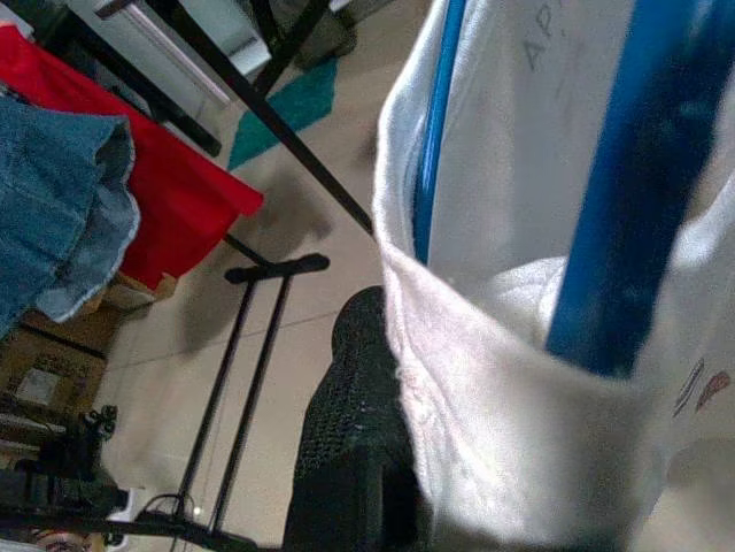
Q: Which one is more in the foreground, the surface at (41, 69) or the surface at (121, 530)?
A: the surface at (41, 69)
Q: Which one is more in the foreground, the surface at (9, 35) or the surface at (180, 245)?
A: the surface at (9, 35)
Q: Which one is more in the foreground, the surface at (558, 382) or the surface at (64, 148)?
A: the surface at (558, 382)
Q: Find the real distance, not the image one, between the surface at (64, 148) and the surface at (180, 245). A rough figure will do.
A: about 32 centimetres
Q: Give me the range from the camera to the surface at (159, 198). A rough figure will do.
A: about 91 centimetres
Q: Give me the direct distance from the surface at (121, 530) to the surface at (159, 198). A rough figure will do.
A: about 64 centimetres
